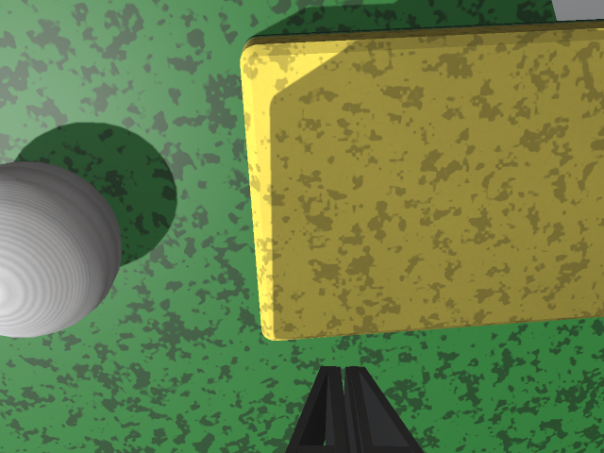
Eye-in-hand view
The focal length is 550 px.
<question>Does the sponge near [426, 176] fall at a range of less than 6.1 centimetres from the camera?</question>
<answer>No</answer>
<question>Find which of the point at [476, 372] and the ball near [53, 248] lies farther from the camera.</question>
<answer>The point at [476, 372]</answer>
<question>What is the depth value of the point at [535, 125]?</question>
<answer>11.5 centimetres</answer>
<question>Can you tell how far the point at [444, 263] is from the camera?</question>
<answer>12.6 centimetres</answer>
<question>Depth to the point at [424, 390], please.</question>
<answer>17.6 centimetres</answer>
